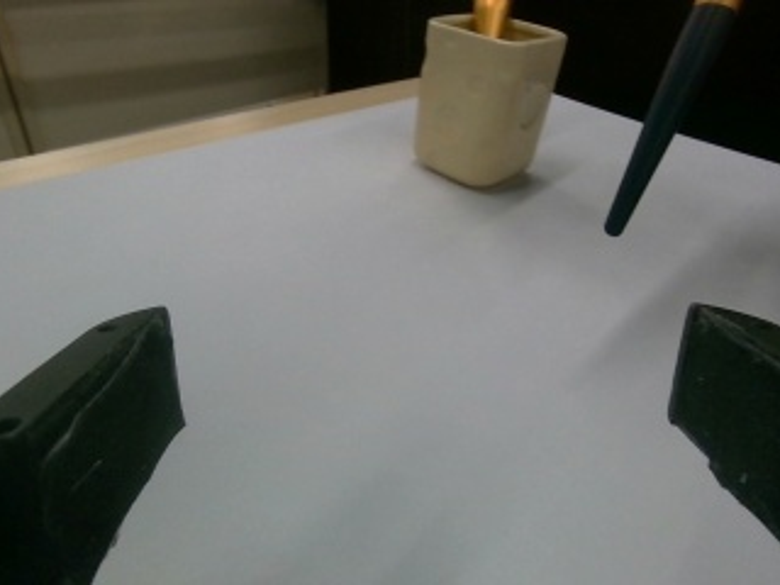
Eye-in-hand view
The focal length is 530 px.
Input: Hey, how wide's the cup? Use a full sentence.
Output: The real-world width of the cup is close to 3.8 in.
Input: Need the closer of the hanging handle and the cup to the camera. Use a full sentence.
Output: For the hanging handle versus the cup, closer to the camera is the hanging handle.
